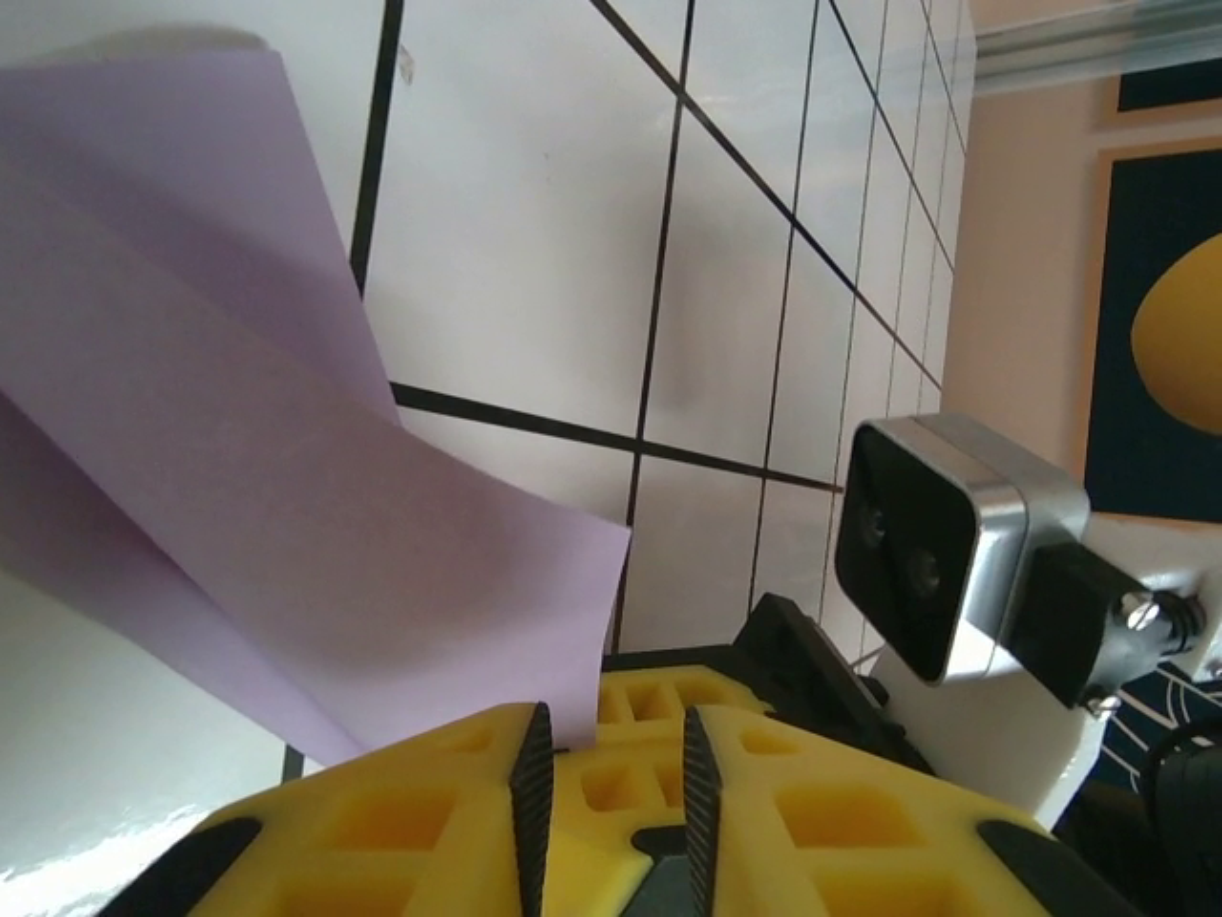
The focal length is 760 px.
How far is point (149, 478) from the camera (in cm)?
9.3
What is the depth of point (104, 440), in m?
0.088
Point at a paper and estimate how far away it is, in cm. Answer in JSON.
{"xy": [188, 358], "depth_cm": 9.5}
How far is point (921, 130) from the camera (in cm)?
48.0
